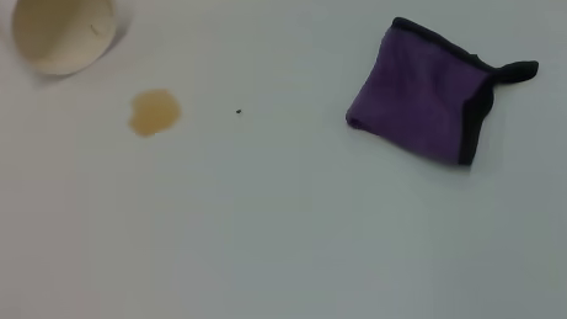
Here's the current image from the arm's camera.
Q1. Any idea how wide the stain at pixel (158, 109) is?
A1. 4.0cm

